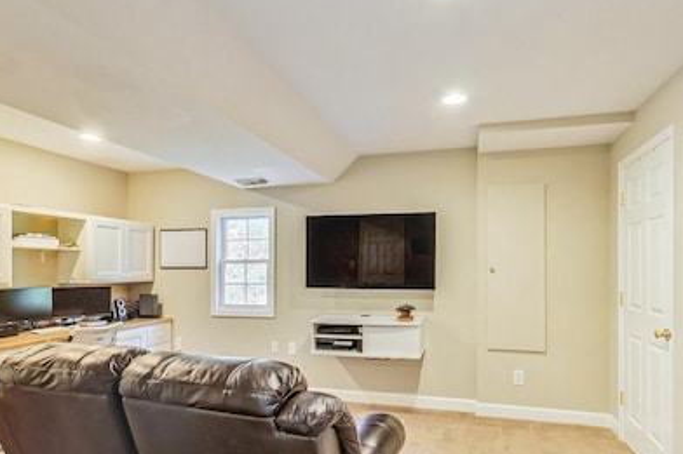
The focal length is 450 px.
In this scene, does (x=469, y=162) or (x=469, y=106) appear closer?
(x=469, y=106)

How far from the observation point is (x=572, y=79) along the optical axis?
2834 millimetres

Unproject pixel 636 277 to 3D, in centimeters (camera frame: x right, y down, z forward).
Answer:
(213, 38, 319)

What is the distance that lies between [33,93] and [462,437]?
11.8ft

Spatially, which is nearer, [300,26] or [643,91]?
[300,26]

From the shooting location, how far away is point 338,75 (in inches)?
111

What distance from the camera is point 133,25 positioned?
6.16ft

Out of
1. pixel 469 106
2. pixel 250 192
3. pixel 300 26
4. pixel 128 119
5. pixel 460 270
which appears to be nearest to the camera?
pixel 300 26

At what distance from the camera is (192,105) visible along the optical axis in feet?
8.03

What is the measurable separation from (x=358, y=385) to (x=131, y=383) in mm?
3237

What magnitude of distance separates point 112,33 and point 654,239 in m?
3.23

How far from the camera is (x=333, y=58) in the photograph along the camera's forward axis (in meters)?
2.60

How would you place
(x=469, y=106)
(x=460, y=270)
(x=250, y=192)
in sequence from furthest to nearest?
(x=250, y=192) > (x=460, y=270) > (x=469, y=106)

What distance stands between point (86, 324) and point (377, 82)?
3.58 meters

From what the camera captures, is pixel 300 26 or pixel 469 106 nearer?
pixel 300 26

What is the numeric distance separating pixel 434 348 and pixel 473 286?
28.0 inches

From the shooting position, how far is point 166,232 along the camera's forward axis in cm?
538

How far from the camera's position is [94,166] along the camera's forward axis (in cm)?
513

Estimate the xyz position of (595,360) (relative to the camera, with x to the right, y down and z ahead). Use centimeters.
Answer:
(219, 117, 376)

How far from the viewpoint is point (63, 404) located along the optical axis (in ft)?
5.41

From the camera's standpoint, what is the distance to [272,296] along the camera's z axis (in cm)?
486

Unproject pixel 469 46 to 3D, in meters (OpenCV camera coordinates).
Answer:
(0.67, -0.93, 2.45)

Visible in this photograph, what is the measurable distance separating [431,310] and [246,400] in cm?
315
